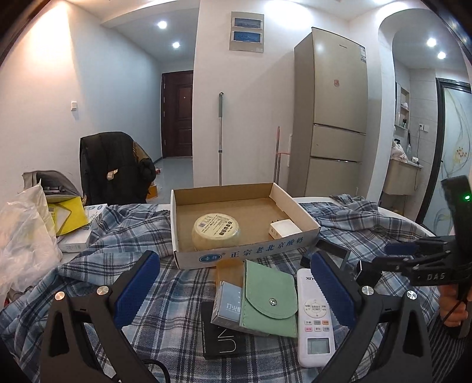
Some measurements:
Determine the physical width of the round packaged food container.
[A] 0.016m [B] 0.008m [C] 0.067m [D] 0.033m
[C]
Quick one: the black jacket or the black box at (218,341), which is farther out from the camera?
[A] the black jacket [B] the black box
[A]
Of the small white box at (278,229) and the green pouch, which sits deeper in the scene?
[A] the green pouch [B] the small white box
[B]
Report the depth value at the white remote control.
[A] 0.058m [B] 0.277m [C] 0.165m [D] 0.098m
[C]
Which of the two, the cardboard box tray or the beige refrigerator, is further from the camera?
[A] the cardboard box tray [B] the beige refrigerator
[B]
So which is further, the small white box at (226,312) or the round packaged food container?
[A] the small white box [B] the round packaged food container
[B]
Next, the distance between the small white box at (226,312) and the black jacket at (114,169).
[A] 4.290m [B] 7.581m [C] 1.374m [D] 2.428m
[C]
